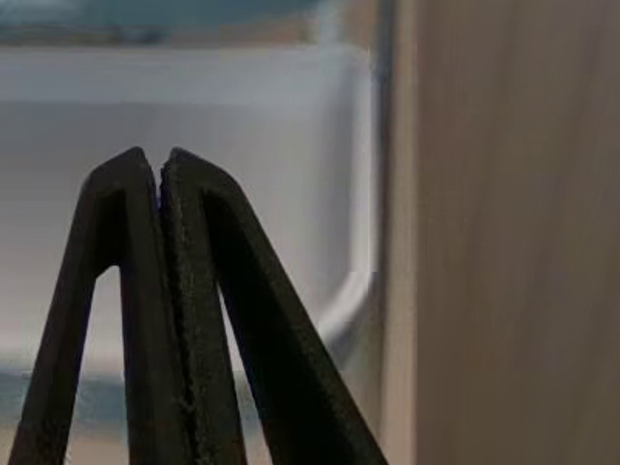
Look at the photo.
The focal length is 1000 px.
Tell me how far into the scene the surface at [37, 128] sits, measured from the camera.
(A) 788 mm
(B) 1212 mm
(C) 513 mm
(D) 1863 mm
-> (A) 788 mm
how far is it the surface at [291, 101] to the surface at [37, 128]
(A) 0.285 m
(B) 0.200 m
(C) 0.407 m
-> (B) 0.200 m
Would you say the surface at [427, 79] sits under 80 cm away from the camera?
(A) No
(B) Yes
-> (A) No
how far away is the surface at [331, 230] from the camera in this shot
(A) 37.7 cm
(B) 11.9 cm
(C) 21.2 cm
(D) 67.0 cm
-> (D) 67.0 cm
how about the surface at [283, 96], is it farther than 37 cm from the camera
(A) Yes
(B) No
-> (A) Yes
